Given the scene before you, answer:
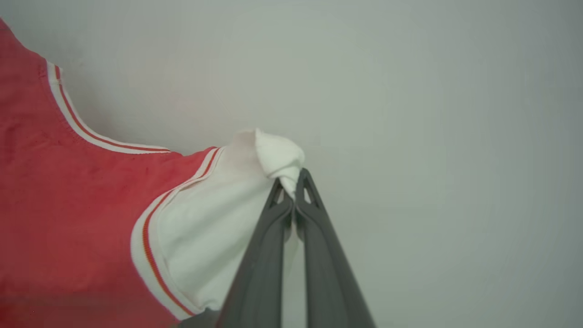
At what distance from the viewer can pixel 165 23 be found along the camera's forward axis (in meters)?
0.208

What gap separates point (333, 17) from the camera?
0.190 meters

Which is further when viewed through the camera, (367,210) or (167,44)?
(367,210)

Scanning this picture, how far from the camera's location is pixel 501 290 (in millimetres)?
291

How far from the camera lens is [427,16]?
19.2 centimetres

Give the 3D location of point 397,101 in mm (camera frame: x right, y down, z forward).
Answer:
(102, -58, 211)

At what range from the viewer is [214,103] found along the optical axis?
0.771ft

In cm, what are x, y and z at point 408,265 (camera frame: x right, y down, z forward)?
(15.7, 13.7, 29.3)

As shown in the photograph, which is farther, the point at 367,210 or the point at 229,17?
the point at 367,210

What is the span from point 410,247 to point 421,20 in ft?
0.828

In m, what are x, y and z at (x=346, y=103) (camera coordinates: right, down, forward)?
(0.054, -0.058, 0.216)

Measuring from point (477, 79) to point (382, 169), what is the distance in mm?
122

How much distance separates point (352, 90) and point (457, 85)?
4.01 inches

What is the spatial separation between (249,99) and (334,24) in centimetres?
10.4

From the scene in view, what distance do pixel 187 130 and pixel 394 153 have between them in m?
0.227

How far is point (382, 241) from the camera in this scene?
28.2 cm

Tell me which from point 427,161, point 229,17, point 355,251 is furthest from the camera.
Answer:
point 355,251

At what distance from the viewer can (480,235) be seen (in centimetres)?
25.8

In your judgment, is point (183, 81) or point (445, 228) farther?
point (445, 228)

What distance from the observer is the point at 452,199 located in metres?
0.243

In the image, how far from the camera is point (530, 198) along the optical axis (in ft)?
0.767

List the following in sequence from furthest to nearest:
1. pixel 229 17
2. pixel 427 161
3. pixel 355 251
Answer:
pixel 355 251
pixel 427 161
pixel 229 17

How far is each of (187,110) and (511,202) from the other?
1.221 ft
